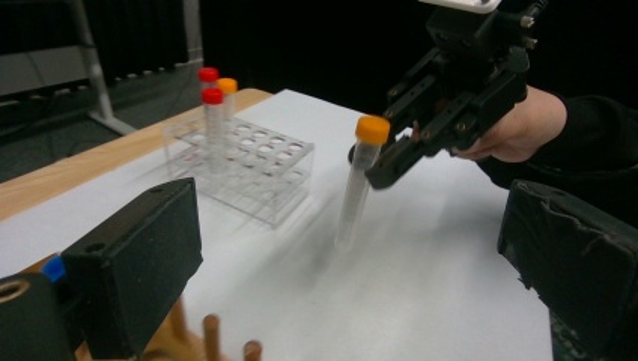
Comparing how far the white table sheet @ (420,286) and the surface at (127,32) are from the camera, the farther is the surface at (127,32).
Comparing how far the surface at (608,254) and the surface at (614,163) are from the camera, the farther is the surface at (614,163).
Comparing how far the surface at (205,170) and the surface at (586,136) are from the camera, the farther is the surface at (205,170).
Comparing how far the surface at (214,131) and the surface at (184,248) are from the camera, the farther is the surface at (214,131).
